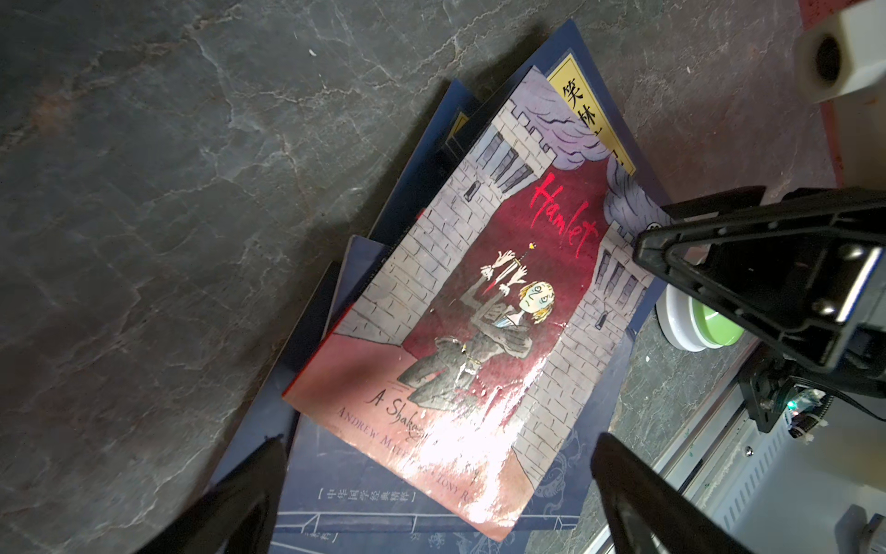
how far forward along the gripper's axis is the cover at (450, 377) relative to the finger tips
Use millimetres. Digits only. 54
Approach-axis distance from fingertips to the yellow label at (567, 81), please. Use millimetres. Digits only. 176
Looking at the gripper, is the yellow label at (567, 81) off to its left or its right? right
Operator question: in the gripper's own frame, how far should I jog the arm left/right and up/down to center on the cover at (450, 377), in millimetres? 5 to the right / 25 down
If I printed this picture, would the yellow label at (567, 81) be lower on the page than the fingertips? no
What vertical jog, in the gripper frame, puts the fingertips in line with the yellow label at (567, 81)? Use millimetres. 102 up
